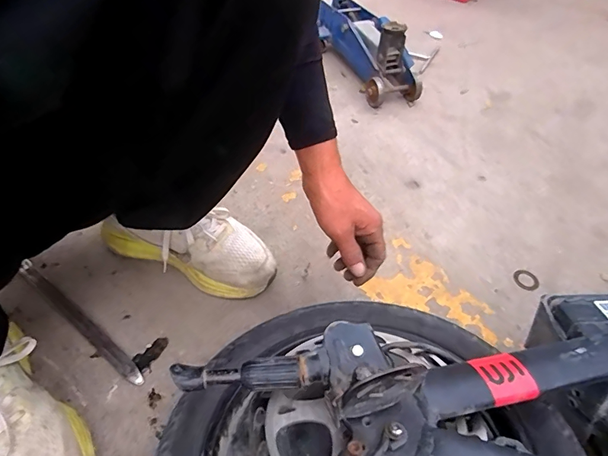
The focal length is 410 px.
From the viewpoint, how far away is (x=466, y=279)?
606 mm

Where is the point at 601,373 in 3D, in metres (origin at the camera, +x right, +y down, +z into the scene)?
(0.237, 0.116, 0.323)

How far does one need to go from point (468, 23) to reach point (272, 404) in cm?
141.9

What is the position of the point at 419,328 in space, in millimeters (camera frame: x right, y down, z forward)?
(124, 107, 434)

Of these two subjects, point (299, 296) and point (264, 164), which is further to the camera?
point (264, 164)

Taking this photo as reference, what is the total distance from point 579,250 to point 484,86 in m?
0.525

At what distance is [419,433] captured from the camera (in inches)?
11.07

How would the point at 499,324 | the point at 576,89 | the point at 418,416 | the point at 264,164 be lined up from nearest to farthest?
1. the point at 418,416
2. the point at 499,324
3. the point at 264,164
4. the point at 576,89

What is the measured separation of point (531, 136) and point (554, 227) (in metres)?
0.276

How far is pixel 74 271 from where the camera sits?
57.1 centimetres

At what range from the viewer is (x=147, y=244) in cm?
56.1

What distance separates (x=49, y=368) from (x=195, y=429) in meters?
0.239

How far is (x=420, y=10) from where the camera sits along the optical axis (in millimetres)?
1458

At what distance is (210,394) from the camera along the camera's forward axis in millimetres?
379

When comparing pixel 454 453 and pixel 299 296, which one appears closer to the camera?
pixel 454 453

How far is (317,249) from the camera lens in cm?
62.7

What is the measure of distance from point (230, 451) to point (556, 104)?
3.422 feet

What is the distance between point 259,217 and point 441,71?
71.8 centimetres

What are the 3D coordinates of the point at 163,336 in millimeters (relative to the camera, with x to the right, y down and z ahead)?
(-177, 136, 511)

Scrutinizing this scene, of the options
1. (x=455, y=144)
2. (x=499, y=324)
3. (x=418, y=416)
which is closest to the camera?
(x=418, y=416)

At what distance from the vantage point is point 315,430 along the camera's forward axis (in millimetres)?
330

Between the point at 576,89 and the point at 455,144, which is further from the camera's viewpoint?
the point at 576,89

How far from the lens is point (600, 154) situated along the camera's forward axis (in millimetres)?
845
